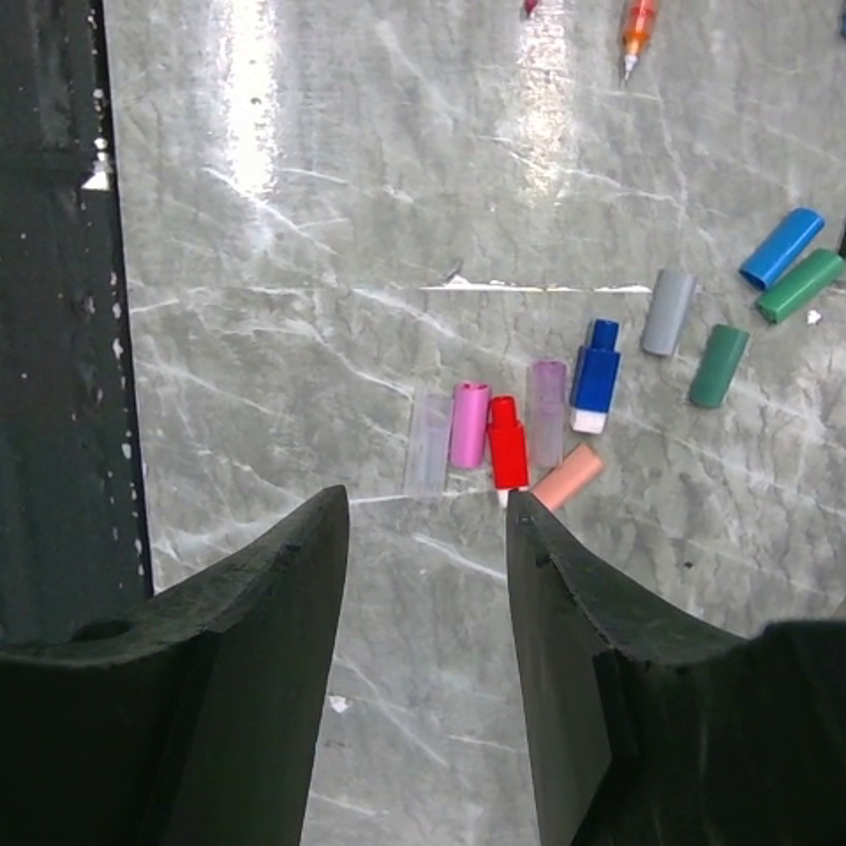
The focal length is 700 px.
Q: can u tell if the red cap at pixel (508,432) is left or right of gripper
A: Right.
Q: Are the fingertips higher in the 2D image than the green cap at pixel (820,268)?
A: No.
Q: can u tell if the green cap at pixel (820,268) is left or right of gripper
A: Right.
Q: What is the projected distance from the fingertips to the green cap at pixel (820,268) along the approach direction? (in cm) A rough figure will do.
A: 12 cm in the pointing direction.
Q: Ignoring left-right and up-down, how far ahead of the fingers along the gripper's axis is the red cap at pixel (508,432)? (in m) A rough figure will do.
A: 0.08 m forward.
